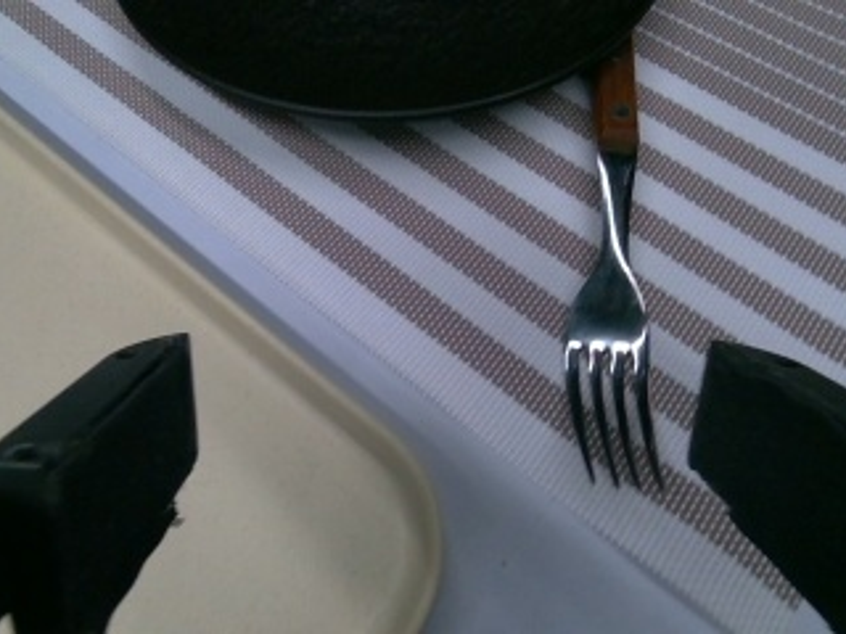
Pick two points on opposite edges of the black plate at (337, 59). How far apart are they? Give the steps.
Real span ≈ 13.6 cm
Edge pixels: (170, 59), (596, 59)
Apparent span = 596 - 170 = 426 px
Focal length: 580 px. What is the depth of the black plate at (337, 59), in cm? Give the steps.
Distance from the camera = focal length × real span / apparent span = 580 × 13.6 / 426 = 18.5 cm
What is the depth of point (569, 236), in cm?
18.4
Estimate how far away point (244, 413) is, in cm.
16.1
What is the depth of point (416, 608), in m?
0.135
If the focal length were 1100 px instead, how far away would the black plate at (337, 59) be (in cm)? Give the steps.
Distance from the camera = focal length × real span / apparent span = 1100 × 13.6 / 426 = 35.1 cm
